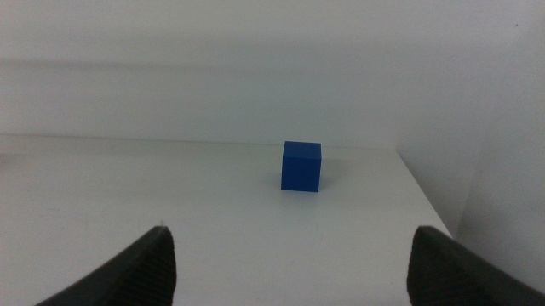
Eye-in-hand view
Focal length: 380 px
Compared with the surface at (228, 248), is the surface at (313, 151) closer to the camera? Yes or no?
=> No.
What distance separates the surface at (228, 248) from the blue cube at pixel (301, 166)?
=> 15.1 cm.
What's the spatial distance between the surface at (146, 132) and the surface at (486, 209)?
=> 57.6 cm.
Which of the two, the surface at (306, 48) or the blue cube at pixel (301, 166), is further from the camera?
=> The surface at (306, 48).
How much farther into the scene does the surface at (486, 209) lie than the surface at (257, 193)?
=> 11.9 cm.
What is the direct line distance between the surface at (306, 48) and the surface at (313, 151)?
=> 17.5 cm.
